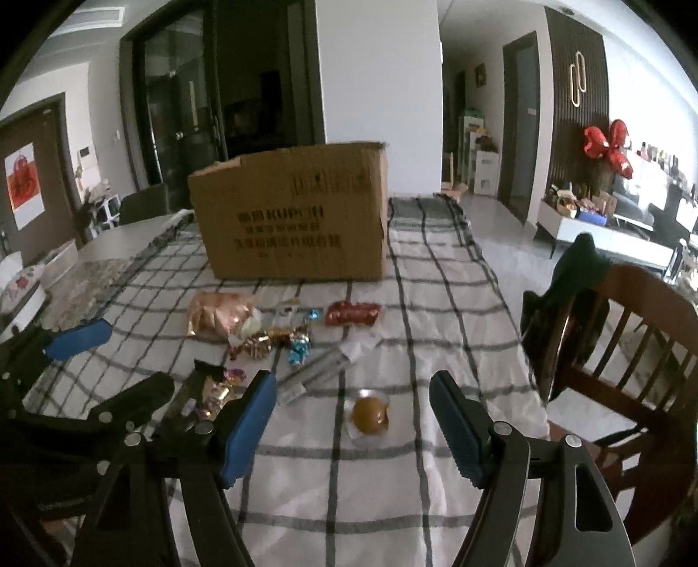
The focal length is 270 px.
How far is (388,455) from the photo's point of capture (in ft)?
0.52

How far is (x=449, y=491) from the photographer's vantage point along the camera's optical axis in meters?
0.13

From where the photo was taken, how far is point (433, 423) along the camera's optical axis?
170 mm

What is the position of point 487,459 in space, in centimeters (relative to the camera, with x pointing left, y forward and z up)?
(-4.0, 6.2, -4.7)

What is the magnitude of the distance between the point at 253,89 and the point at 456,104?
2920 mm

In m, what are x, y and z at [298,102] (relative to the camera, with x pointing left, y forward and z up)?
(0.311, 1.202, 1.118)

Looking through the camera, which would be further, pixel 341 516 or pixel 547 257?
pixel 547 257

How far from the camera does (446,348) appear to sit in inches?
9.01

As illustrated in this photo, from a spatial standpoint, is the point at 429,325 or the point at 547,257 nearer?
the point at 429,325

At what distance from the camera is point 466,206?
2624 mm

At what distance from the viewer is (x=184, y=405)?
0.18 metres

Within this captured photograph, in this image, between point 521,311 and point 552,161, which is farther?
point 552,161

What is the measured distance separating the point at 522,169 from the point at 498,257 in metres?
1.45

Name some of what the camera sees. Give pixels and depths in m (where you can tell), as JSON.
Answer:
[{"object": "cardboard box", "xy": [291, 218], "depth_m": 0.273}, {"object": "wooden chair", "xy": [641, 292]}]

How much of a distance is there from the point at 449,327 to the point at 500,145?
11.439ft

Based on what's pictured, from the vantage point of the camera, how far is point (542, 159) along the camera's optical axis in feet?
5.56

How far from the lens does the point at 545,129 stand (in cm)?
152.4

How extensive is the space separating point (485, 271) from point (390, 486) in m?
0.28
